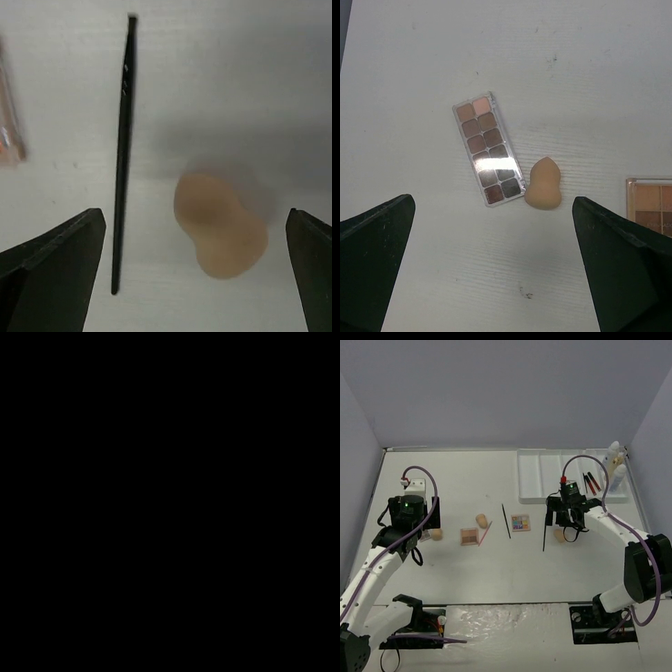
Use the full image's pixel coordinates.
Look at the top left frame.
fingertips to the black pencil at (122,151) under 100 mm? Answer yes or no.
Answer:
Yes.
